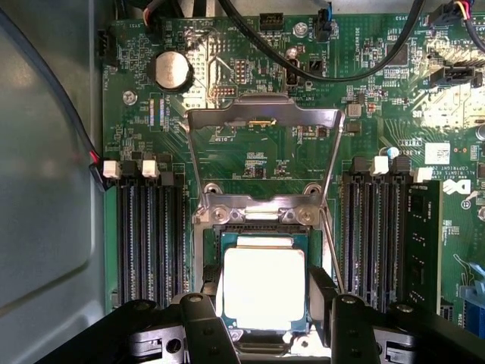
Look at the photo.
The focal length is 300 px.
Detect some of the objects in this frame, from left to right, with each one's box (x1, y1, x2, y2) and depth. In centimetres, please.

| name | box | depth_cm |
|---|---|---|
| black cable | [0, 8, 100, 162] | 12.1 |
| green motherboard | [103, 14, 485, 325] | 16.0 |
| black memory slot | [116, 186, 129, 305] | 16.9 |
| black memory slot | [119, 186, 131, 304] | 16.8 |
| black memory slot | [130, 184, 142, 300] | 16.7 |
| black memory slot | [139, 186, 151, 300] | 16.6 |
| black memory slot | [152, 187, 165, 306] | 16.6 |
| black memory slot | [162, 187, 174, 307] | 16.8 |
| black memory slot | [174, 187, 186, 294] | 16.6 |
| black memory slot | [341, 174, 354, 292] | 16.2 |
| black memory slot | [359, 183, 373, 303] | 15.9 |
| black memory slot | [368, 180, 381, 308] | 15.9 |
| black memory slot | [377, 180, 392, 312] | 16.1 |
| black memory slot | [393, 180, 407, 300] | 15.7 |

